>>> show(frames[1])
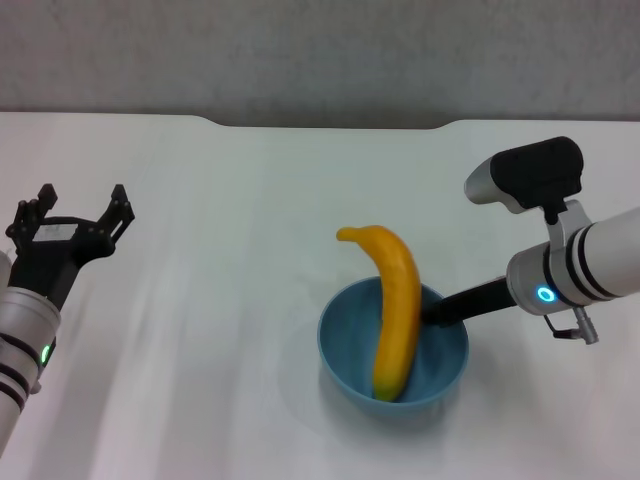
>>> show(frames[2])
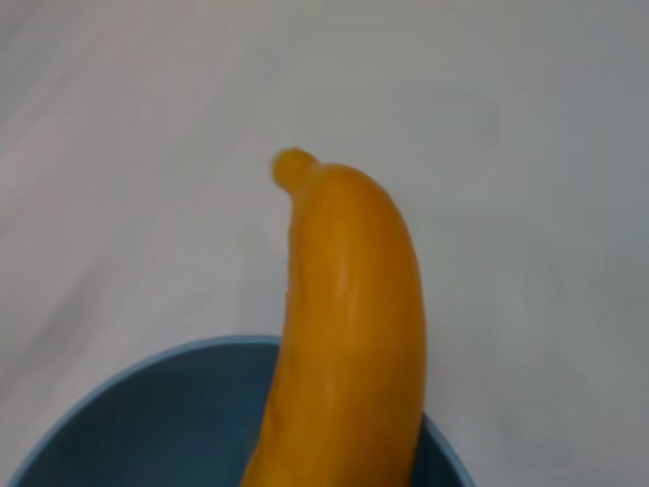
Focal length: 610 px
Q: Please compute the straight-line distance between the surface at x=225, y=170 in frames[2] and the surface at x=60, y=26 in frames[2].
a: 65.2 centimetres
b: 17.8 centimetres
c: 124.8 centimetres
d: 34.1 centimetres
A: b
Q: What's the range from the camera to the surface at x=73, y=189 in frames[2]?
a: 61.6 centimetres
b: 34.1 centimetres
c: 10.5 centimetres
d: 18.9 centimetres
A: b
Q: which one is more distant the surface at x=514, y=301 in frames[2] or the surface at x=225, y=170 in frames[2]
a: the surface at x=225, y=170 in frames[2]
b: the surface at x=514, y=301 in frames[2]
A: a
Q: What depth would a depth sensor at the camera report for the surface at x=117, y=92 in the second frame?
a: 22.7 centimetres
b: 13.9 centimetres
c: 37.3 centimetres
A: c
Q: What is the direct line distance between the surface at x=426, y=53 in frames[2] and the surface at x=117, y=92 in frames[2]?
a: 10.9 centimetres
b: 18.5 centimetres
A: b
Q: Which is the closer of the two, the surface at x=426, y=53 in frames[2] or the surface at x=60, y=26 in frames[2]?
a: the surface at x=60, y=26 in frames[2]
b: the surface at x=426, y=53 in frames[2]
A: b
